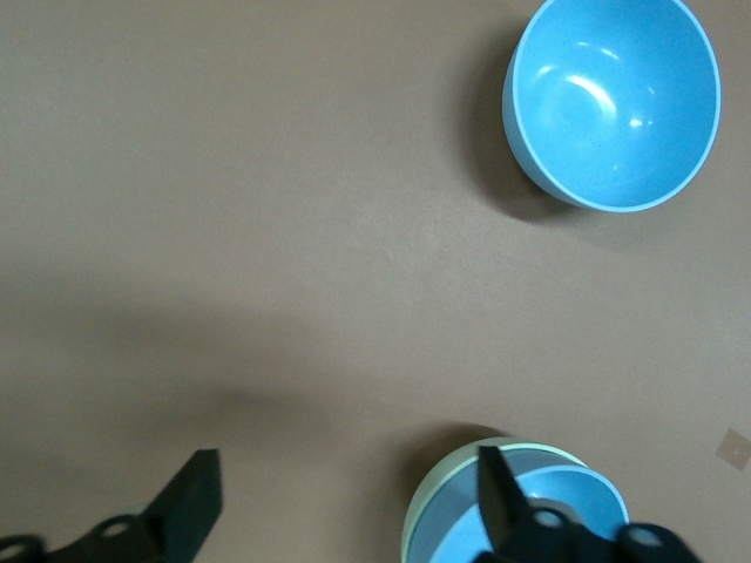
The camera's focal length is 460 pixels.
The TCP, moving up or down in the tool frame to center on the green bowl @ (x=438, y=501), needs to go 5.9cm down.
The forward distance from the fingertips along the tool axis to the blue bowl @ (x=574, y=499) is 9.7cm.
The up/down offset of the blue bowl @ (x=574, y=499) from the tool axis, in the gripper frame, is 7.3cm down.
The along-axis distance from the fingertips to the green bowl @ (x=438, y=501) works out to 7.3cm.
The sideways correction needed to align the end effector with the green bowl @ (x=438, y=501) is 4.2cm to the right.
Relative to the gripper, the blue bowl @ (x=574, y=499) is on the right.
